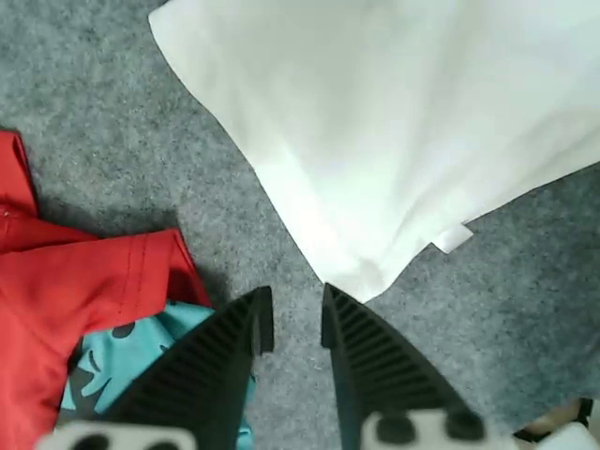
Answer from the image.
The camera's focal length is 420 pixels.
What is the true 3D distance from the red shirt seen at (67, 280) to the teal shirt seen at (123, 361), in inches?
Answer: around 1.6 inches
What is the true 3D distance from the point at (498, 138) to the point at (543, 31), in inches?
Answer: around 1.6 inches
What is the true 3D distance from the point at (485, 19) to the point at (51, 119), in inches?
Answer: around 6.8 inches
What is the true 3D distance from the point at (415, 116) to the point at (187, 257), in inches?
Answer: around 4.5 inches
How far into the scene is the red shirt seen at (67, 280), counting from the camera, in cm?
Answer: around 16.2 centimetres
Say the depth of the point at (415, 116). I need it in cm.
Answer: around 17.1 centimetres
